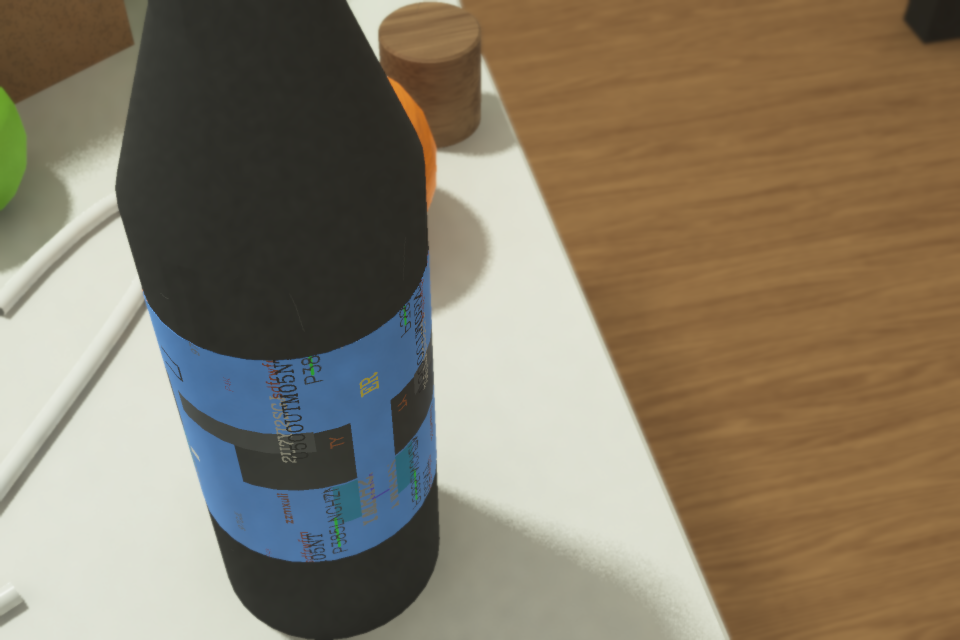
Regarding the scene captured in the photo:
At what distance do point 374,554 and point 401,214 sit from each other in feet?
0.340

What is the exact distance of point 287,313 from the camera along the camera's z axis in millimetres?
224

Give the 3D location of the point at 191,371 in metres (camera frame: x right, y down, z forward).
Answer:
(-0.058, 0.010, 0.245)

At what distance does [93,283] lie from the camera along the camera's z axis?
15.95 inches

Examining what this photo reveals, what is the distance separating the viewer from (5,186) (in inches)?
15.89

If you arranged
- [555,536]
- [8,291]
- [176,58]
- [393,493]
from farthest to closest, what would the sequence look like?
[8,291]
[555,536]
[393,493]
[176,58]

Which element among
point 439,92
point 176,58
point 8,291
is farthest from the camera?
point 439,92

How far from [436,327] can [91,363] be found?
0.356 feet

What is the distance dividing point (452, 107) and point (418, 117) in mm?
57

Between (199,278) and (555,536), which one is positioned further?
(555,536)

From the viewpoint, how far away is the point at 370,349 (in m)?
0.241

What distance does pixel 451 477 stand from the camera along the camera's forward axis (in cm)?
35.4

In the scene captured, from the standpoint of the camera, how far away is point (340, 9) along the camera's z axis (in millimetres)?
208

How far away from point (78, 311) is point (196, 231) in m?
0.201

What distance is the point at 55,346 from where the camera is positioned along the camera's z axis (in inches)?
15.22

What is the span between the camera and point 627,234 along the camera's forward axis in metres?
1.741

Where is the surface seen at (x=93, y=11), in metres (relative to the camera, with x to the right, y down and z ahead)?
(-0.151, -0.120, 0.472)

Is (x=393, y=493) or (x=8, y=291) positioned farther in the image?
(x=8, y=291)

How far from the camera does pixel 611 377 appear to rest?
0.379 metres

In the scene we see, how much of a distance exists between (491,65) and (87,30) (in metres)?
1.574

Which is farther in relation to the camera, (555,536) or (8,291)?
(8,291)

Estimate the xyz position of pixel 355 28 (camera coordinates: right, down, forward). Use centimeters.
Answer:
(-2.2, -5.1, 21.3)

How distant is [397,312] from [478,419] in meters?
0.131
